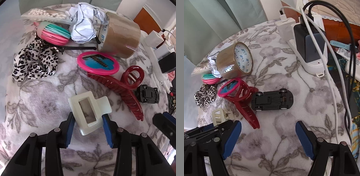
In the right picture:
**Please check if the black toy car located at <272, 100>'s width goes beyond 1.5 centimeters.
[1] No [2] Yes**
2

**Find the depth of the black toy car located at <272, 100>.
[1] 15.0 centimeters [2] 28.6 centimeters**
1

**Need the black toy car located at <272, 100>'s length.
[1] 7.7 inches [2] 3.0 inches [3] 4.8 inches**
2

